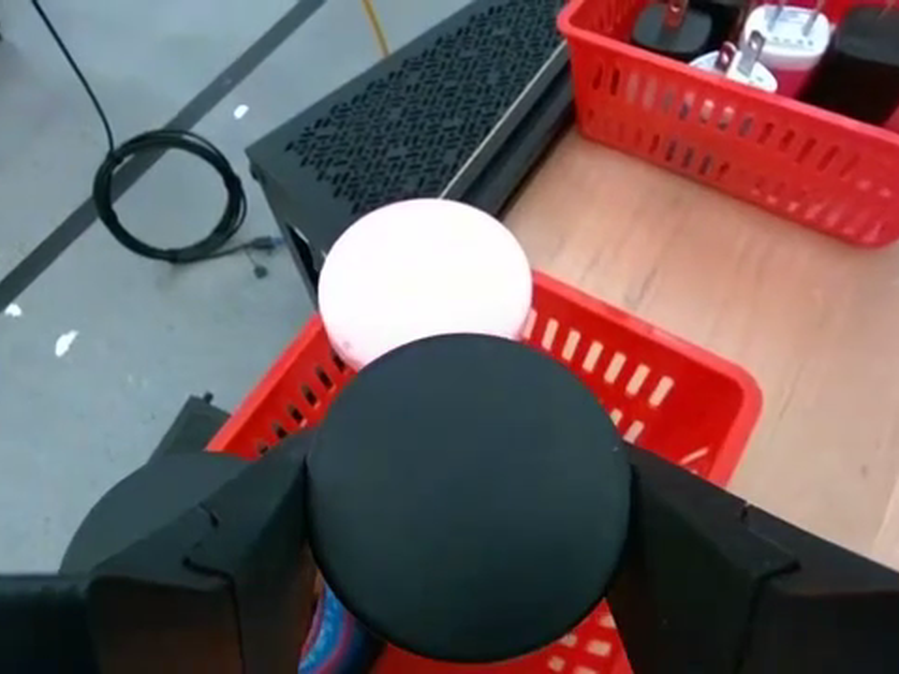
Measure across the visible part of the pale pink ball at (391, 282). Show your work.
Real size ~ 4.4 cm
Edge pixels: (316, 297), (526, 256)
Size in the image = sqrt((526 - 316)**2 + (297 - 256)**2) = 214 px
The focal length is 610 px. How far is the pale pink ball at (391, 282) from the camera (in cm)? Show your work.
Distance = focal length * real size / size in the image = 610 * 4.4 / 214 = 12.5 cm
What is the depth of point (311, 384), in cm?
17.6
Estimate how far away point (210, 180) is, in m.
1.431
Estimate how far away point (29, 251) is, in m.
1.425
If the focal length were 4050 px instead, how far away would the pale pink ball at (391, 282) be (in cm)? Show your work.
Distance = focal length * real size / size in the image = 4050 * 4.4 / 214 = 83.3 cm
